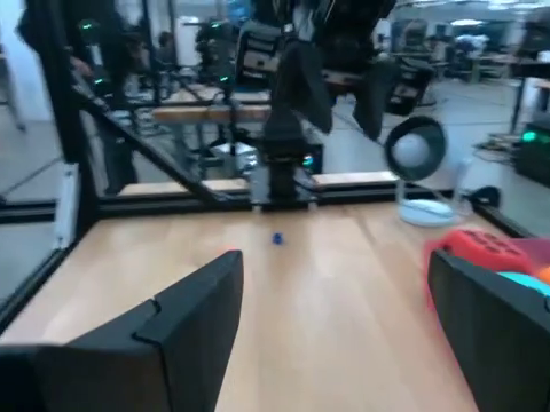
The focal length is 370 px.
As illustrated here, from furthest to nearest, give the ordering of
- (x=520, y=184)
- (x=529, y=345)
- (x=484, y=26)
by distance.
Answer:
(x=484, y=26) → (x=520, y=184) → (x=529, y=345)

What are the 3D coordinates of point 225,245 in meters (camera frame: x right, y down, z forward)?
(-0.078, 0.063, 0.605)

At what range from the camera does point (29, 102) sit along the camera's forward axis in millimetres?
4350

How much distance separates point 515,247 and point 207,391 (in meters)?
0.426

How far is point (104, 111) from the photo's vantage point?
0.645 meters

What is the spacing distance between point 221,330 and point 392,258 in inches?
19.61

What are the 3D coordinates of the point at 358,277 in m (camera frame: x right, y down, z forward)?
(0.114, 0.098, 0.504)

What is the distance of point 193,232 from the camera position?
64.8 centimetres

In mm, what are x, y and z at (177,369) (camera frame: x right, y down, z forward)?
(-17, 28, 66)

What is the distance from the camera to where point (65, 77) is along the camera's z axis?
0.616m

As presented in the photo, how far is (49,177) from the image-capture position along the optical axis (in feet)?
9.928

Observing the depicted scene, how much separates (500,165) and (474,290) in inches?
160.88

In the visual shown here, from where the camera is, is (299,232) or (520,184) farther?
(520,184)

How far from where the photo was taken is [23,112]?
438.2cm

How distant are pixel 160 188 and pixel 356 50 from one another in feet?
1.998

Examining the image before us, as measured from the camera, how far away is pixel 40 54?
0.599 metres

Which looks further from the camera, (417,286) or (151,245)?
(151,245)

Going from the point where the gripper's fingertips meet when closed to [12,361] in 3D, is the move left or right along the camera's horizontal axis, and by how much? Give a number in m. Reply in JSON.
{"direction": "left", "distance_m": 0.045}

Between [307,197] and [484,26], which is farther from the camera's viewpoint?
[484,26]

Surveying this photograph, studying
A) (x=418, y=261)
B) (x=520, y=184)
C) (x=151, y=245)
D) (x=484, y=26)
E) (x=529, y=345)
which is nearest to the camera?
(x=529, y=345)

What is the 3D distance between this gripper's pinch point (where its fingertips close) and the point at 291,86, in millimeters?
251

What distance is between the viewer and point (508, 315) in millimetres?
69

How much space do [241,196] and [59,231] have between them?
0.308 m

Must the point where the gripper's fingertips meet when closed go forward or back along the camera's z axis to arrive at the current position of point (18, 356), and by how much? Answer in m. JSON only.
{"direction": "back", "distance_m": 0.071}

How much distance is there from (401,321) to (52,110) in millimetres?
620

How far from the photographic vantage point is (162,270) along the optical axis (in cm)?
54.3

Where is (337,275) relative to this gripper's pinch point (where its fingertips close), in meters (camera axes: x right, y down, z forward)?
(0.067, 0.078, 0.404)
